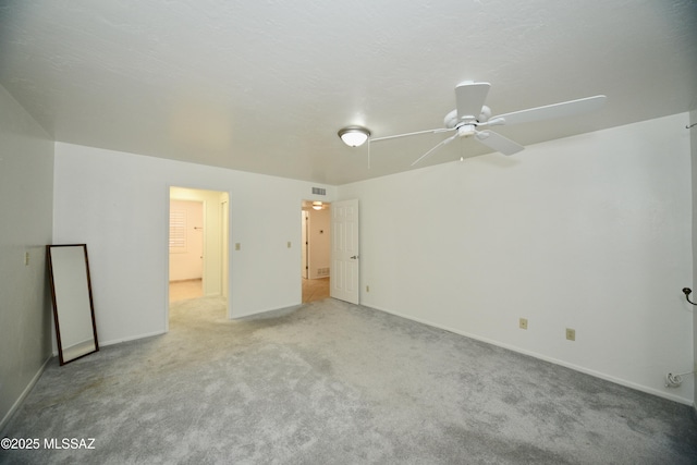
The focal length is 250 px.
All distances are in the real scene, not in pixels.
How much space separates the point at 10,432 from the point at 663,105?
5.35m

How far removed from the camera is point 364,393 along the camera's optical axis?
2.17 m

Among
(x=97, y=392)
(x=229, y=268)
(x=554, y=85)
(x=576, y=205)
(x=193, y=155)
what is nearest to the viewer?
(x=554, y=85)

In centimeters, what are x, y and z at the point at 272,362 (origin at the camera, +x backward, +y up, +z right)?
(-269, -140, -82)

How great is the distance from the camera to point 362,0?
43.4 inches

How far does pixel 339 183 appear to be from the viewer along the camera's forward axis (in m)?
5.10

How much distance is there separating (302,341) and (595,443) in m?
2.71

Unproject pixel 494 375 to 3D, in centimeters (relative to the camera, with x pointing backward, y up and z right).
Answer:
(-246, -141, 144)

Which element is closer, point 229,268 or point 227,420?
point 227,420

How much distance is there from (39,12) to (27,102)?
1349 millimetres

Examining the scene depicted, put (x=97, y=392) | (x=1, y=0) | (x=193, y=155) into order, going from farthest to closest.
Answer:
1. (x=193, y=155)
2. (x=97, y=392)
3. (x=1, y=0)

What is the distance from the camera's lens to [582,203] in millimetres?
2555

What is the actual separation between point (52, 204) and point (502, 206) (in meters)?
5.18

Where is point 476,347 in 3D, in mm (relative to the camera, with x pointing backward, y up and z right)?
(-3039, -1407, 1560)

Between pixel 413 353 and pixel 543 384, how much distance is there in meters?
1.21

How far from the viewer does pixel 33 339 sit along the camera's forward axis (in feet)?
7.39

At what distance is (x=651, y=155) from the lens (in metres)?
2.22

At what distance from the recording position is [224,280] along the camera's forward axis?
529 cm

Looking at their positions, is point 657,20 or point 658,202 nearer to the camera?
point 657,20

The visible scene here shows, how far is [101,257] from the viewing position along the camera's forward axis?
305cm

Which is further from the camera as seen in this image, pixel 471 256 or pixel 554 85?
pixel 471 256

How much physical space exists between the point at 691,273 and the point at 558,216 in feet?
3.29

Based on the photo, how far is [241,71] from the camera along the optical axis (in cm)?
156
